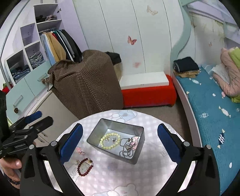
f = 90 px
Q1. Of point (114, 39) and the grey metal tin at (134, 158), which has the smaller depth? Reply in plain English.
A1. The grey metal tin at (134, 158), it seems.

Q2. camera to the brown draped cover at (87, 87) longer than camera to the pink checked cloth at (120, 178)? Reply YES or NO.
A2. YES

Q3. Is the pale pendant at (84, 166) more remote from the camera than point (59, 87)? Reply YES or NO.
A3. NO

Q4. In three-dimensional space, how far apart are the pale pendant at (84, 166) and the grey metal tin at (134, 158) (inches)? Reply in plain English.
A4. Approximately 6.8 in.

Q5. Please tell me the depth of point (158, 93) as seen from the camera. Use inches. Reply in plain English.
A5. Close to 41.5 in.

